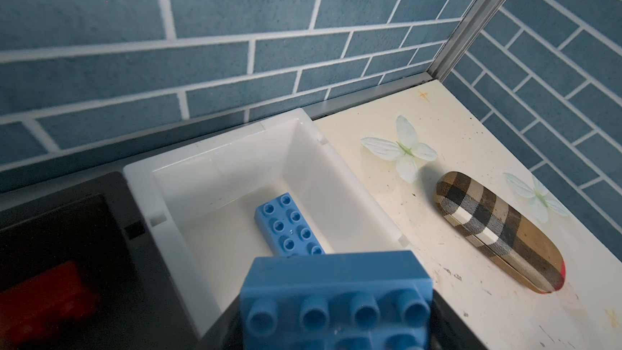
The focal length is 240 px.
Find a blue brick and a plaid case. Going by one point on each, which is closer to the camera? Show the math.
Blue brick: pixel (336, 299), depth ≈ 6.8 cm
Plaid case: pixel (501, 231), depth ≈ 26.2 cm
Depths: 6.8 < 26.2
Closer: blue brick
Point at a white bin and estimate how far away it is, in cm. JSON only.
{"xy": [232, 163], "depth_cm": 17.4}
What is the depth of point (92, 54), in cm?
15.3
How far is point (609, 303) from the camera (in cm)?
31.1
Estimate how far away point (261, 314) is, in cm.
6.8
